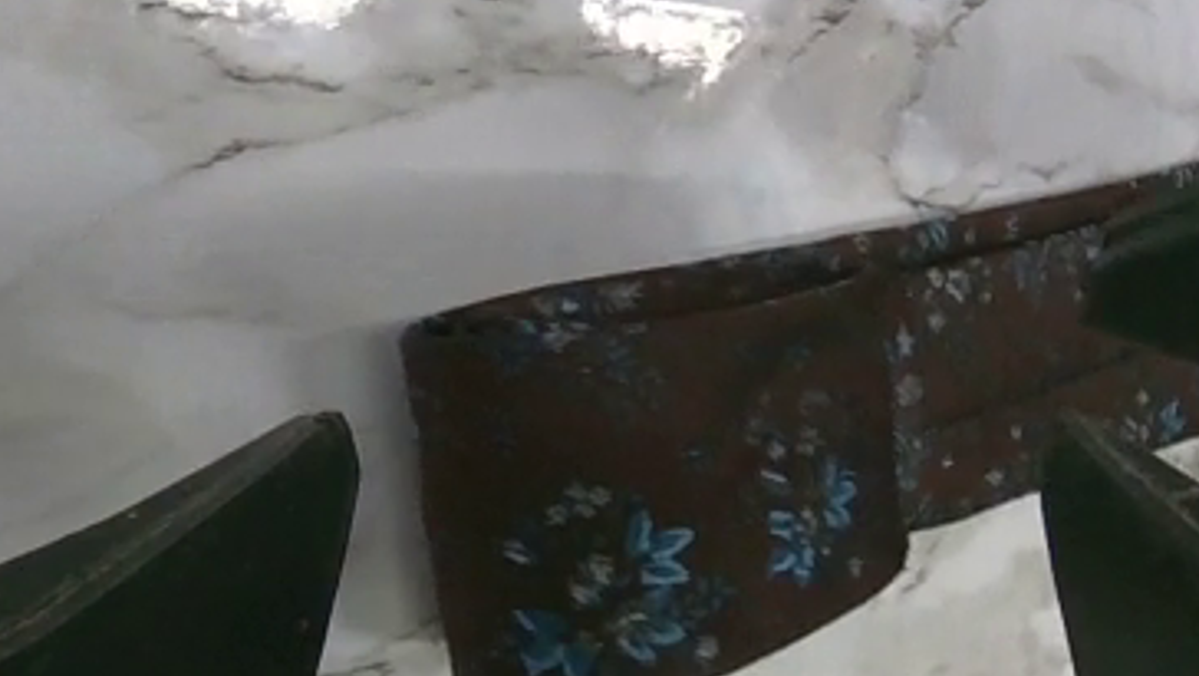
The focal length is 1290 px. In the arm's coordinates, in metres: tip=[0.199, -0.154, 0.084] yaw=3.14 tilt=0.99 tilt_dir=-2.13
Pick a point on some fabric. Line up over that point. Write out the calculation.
Fabric: at (680, 463)
Where the gripper would land: (562, 411)
Offset right in the image: about 0.015 m
Offset up in the image: about -0.008 m
Image right, in the arm's axes = (cos(yaw), sin(yaw)) = (cos(3.14), sin(3.14)) = (-1.000, 0.002)
Image up, in the arm's axes = (-sin(yaw), cos(yaw)) = (-0.002, -1.000)
Move = offset right * image right + offset up * image up = 0.015 * (-1.000, 0.002) + (-0.008) * (-0.002, -1.000) = (-0.015, 0.008) m
New position = tip + move = (0.199, -0.154) + (-0.015, 0.008) = (0.184, -0.146) m
Length of the move = sqrt((-0.015)^2 + 0.008^2) = 0.017 m
Lined up before moving (within 0.02 m)? 0.017 < 0.02, so yes
